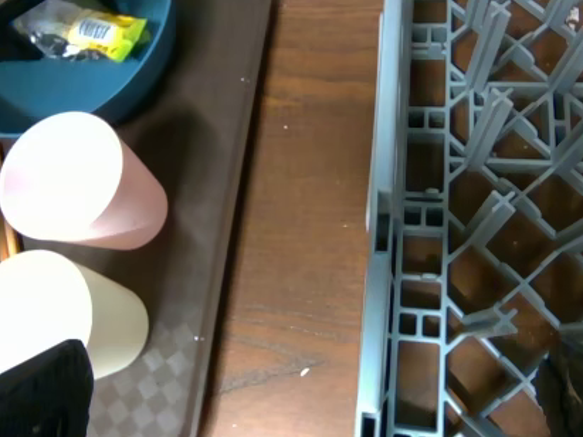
Going by the picture, should the brown serving tray at pixel (187, 132) be shifted right or left to make it less off-centre?
[A] right
[B] left
A
If I flick the brown serving tray at pixel (187, 132) sideways toward whichever left-or-right border of the image is farthest, does it go left or right?
[A] left
[B] right
B
